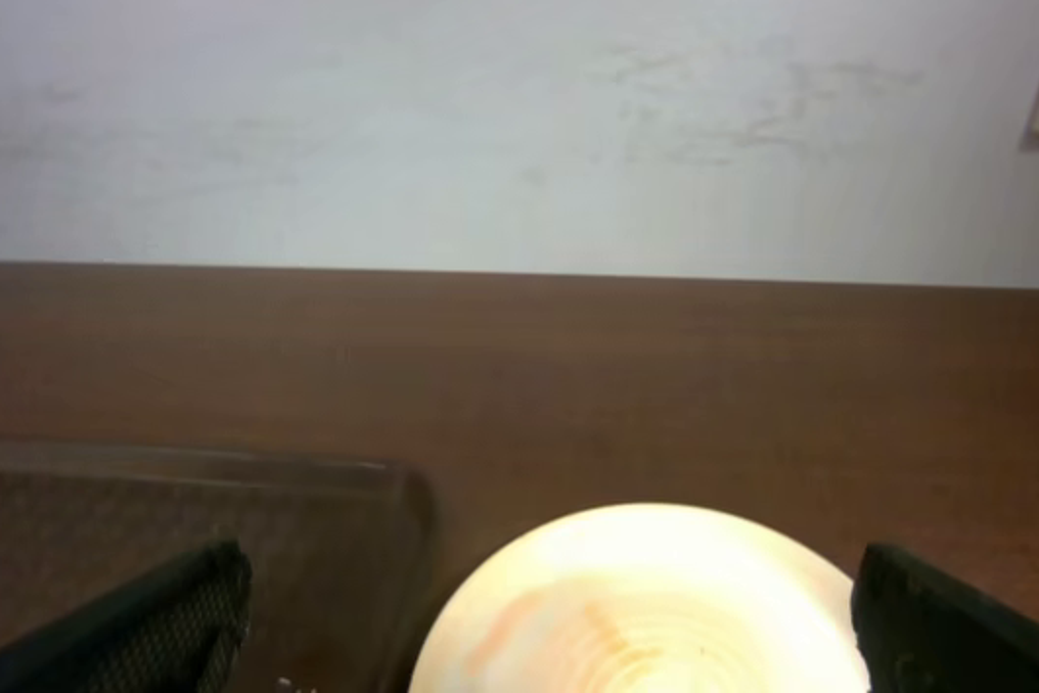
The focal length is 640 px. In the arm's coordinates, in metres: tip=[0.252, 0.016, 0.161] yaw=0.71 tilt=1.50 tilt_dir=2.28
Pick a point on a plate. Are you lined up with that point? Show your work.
Plate: at (642, 605)
Going straight down, the gripper lands: below the image
Offset right in the image ≈ 0.038 m
Offset up in the image ≈ 0.124 m
Image right, in the arm's axes = (cos(yaw), sin(yaw)) = (cos(0.71), sin(0.71)) = (0.758, 0.652)
Image up, in the arm's axes = (-sin(yaw), cos(yaw)) = (-0.652, 0.758)
Move = offset right * image right + offset up * image up = 0.038 * (0.758, 0.652) + 0.124 * (-0.652, 0.758) = (-0.052, 0.119) m
Target = tip + move = (0.252, 0.016) + (-0.052, 0.119) = (0.200, 0.135) m
Distance to move = sqrt((-0.052)^2 + 0.119^2) = 0.130 m
Lined up (within 0.02 m)? 0.130 >= 0.02, so no
